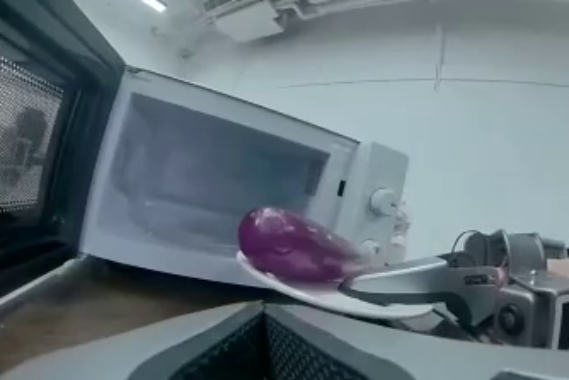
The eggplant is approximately 0.045 m in width.
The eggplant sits 0.167 m from the camera.
